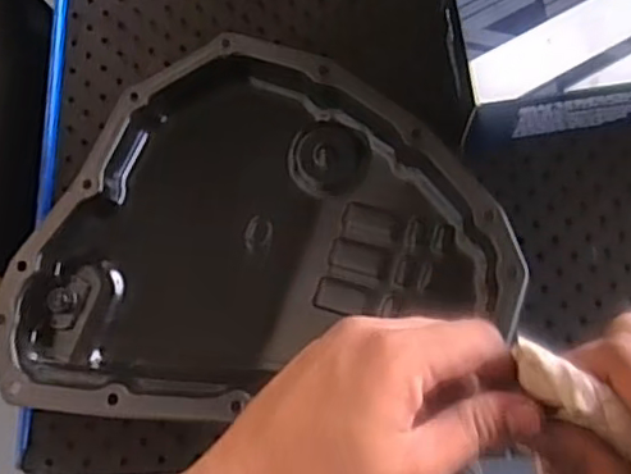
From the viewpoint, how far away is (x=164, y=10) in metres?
0.535

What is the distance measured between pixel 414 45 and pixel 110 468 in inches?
13.38

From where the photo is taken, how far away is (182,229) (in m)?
0.501

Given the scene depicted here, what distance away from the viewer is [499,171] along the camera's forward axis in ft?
1.618

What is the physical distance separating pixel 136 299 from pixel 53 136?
0.422 ft

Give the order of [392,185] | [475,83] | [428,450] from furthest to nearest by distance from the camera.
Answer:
[392,185], [475,83], [428,450]

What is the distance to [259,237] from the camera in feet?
1.620

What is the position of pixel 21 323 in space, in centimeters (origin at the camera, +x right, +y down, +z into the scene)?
(-17.8, 5.2, 47.1)

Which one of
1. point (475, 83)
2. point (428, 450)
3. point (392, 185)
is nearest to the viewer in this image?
point (428, 450)

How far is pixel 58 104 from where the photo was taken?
526mm

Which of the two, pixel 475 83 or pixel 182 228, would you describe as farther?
pixel 182 228

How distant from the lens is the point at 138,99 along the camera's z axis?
488 millimetres

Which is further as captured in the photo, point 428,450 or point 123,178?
point 123,178

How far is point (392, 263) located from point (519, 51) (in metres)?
0.151

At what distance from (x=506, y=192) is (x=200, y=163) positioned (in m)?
0.208

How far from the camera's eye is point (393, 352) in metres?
0.279

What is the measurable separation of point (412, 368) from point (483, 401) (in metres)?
0.038

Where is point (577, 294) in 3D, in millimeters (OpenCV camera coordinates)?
(169, 37, 465)

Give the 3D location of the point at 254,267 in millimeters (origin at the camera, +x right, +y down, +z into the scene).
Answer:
(-39, 19, 491)

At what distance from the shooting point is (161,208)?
1.647ft

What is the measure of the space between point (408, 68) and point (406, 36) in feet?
0.082

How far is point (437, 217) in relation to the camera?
1.504 feet
